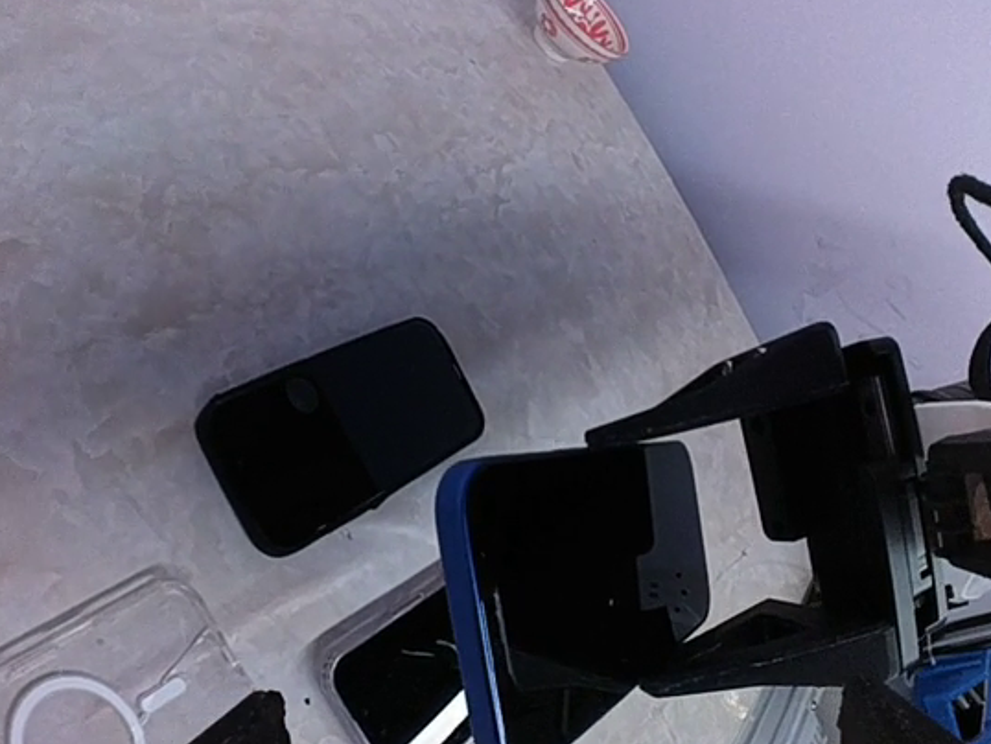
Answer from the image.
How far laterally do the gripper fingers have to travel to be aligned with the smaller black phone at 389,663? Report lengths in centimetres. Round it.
8 centimeters to the left
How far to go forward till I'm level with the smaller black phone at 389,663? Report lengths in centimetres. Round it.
roughly 13 centimeters
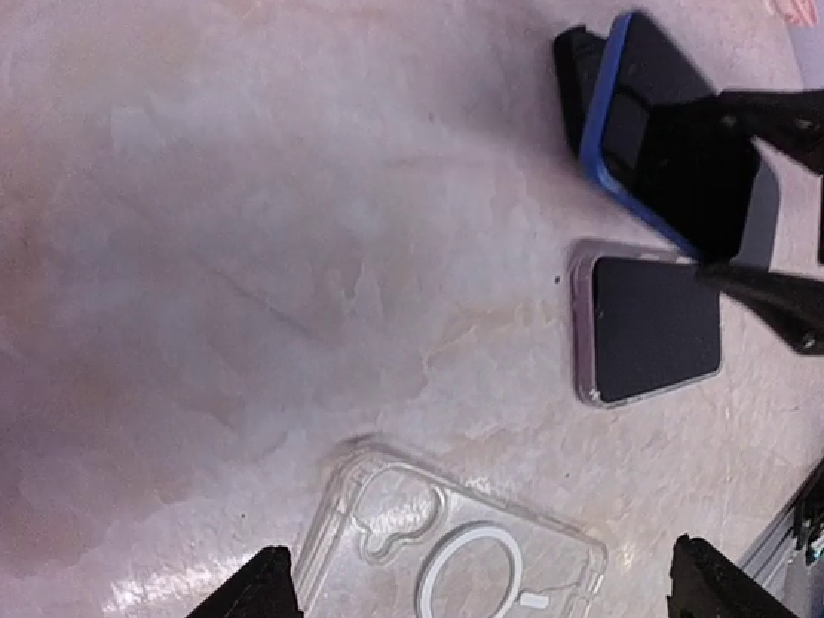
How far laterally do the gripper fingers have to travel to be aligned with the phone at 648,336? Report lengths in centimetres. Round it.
9 centimeters to the right
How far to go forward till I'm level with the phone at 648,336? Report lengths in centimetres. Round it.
roughly 17 centimeters
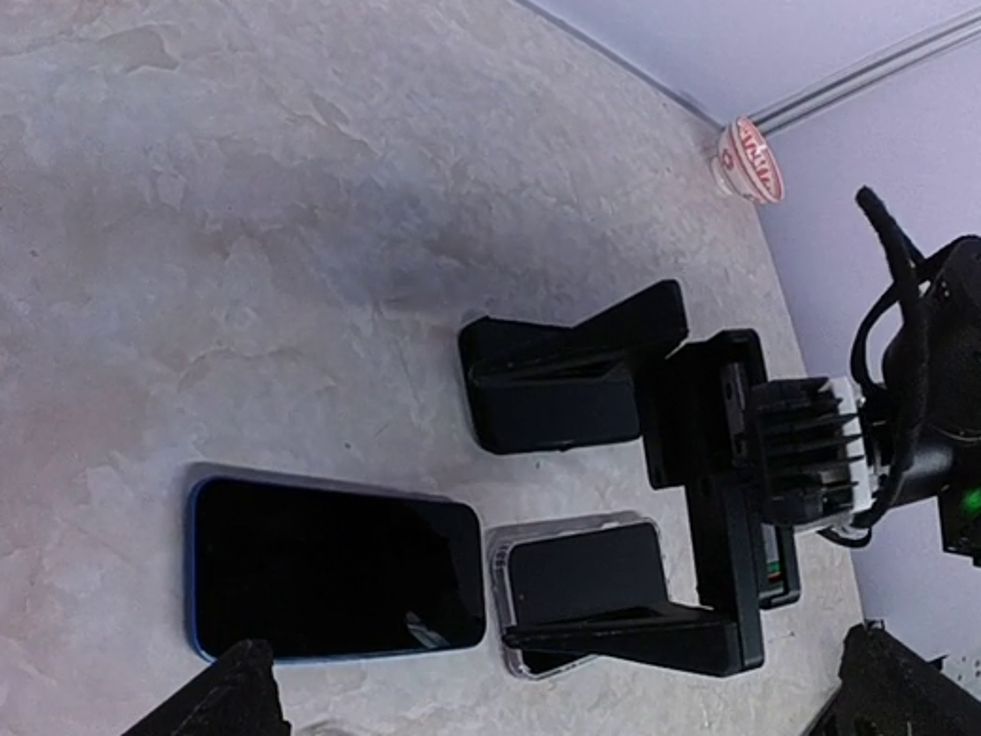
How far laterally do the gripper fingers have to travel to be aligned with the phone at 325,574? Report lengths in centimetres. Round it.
9 centimeters to the left
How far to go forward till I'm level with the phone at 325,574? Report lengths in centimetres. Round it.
roughly 12 centimeters
